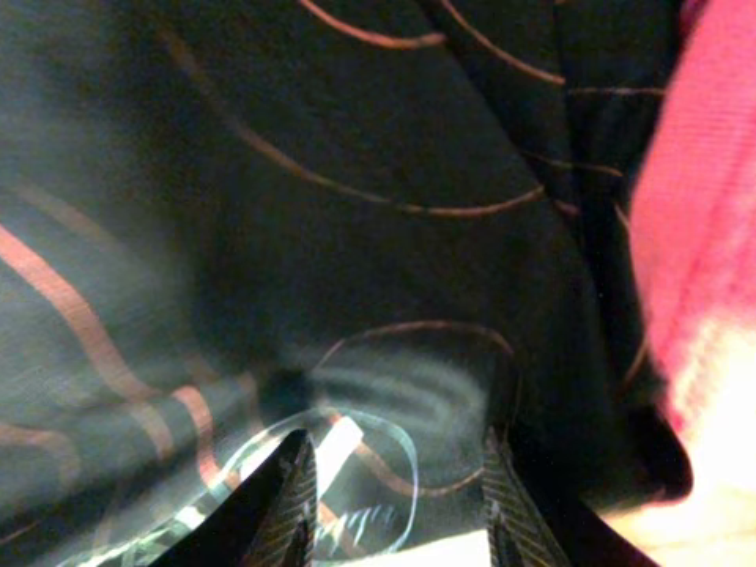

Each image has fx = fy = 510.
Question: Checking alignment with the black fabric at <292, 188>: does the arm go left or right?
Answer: left

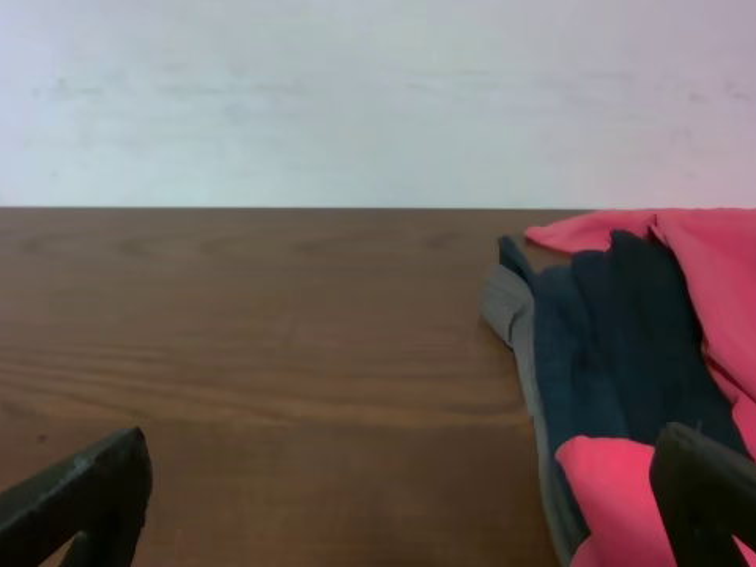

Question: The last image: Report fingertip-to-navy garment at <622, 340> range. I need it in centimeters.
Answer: 30.7 centimeters

